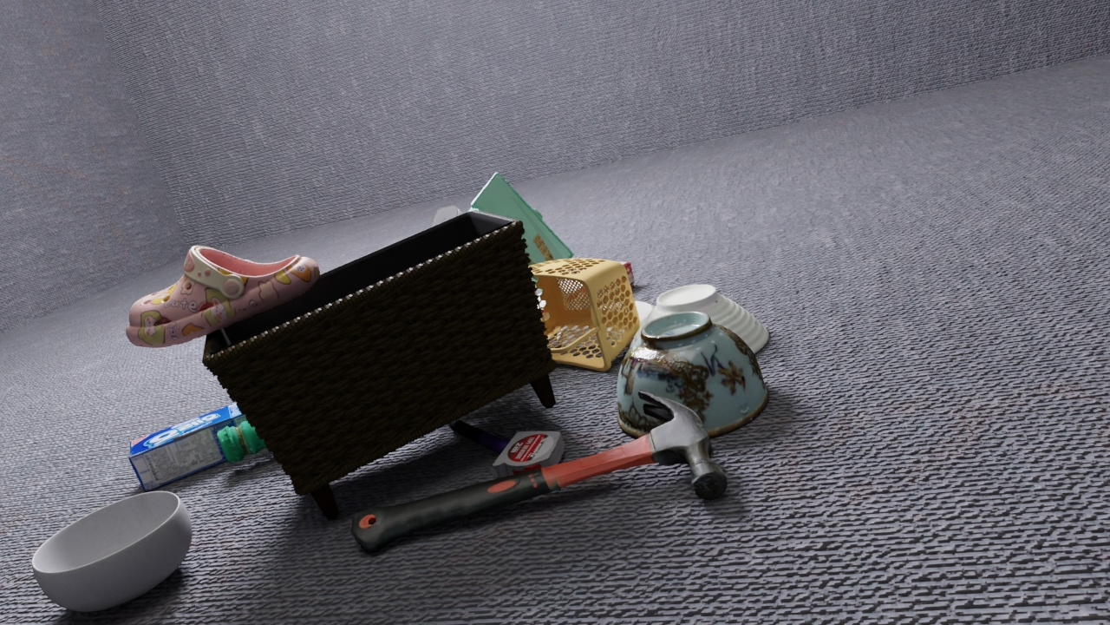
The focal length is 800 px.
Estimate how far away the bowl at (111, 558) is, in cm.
75.2
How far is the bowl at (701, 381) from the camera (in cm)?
82.0
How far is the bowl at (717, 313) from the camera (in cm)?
98.1
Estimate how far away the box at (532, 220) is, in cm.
115.5
